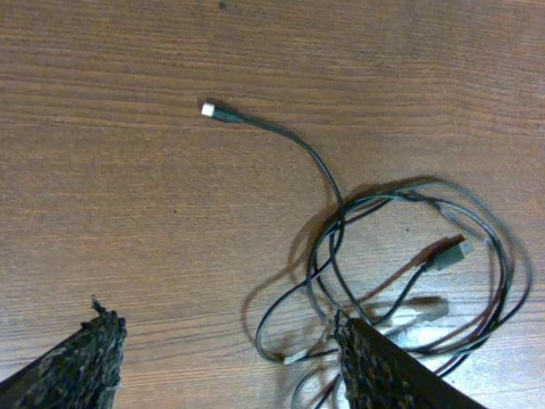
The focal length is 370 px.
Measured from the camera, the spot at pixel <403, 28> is 29.1 centimeters away.
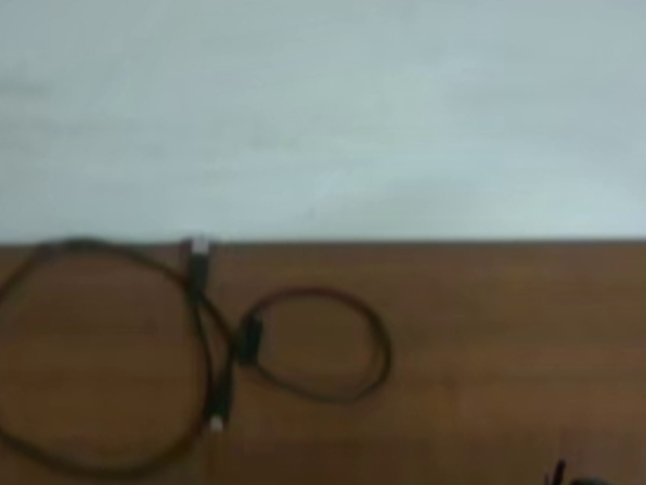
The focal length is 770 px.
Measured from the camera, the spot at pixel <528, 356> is 58.2 centimeters away.
